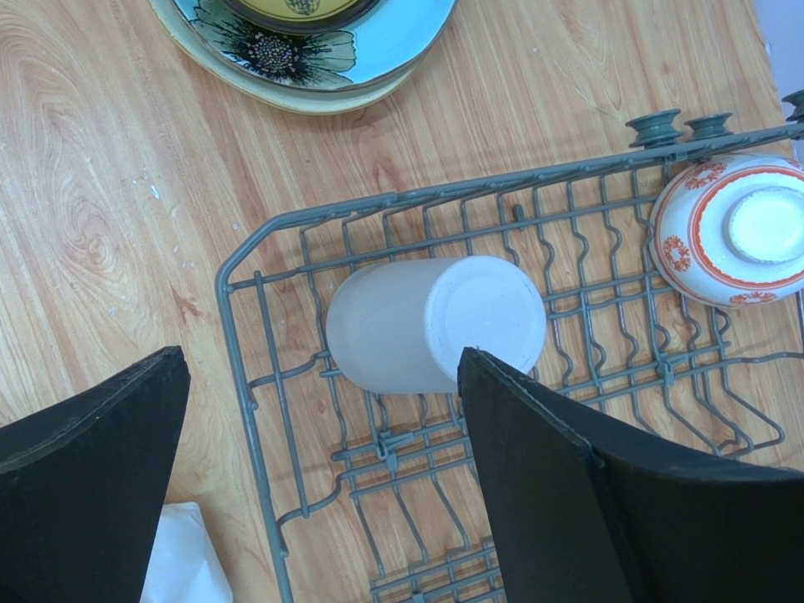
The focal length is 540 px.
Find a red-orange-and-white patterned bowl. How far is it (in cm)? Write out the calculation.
Pixel: (744, 219)
Opposite edges: (745, 154), (745, 305)
Apparent span = 305 − 154 = 151 px
True span ≈ 10.3 cm
Distance from the camera = focal length × true span ÷ apparent span = 540 × 10.3 ÷ 151 = 36.8 cm
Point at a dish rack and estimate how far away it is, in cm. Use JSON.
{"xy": [361, 455], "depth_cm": 37.1}
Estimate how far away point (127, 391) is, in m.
0.109
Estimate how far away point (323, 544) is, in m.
0.368
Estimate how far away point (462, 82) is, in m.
0.379
